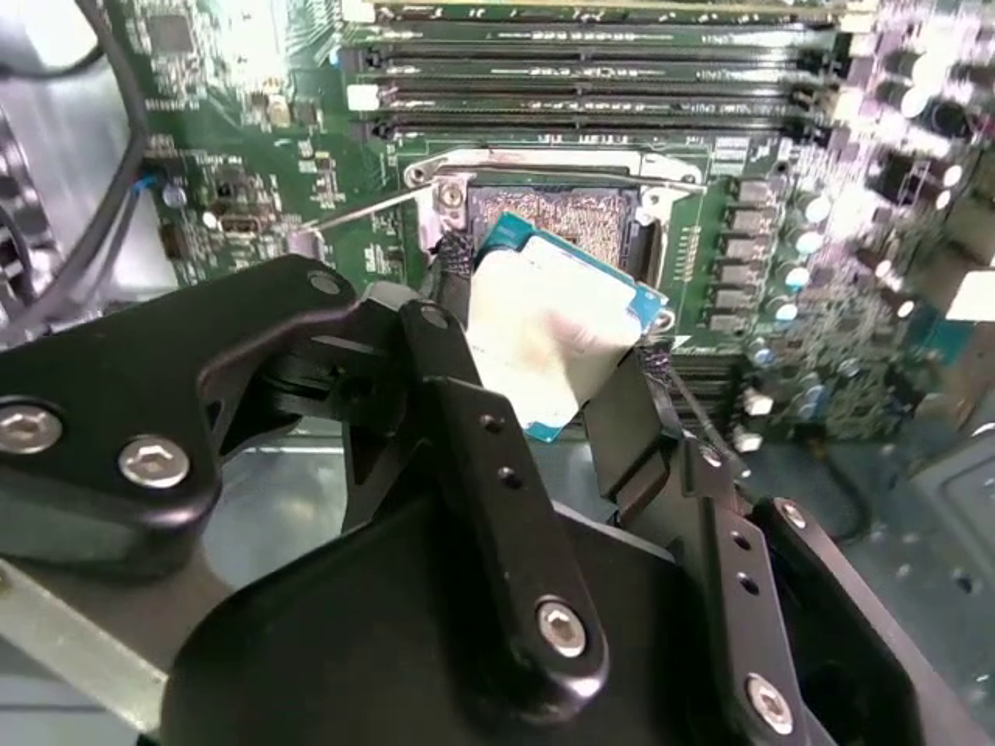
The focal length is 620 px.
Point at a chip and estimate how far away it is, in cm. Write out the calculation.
Position in the image: (171, 34)
Opposite edges: (150, 34), (192, 34)
Size in the image = 192 − 150 = 42 px
True size ≈ 1.3 cm
Distance from the camera = focal length × true size ÷ size in the image = 620 × 1.3 ÷ 42 = 19.2 cm
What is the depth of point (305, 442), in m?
0.28
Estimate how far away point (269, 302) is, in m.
0.09
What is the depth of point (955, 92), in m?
0.20
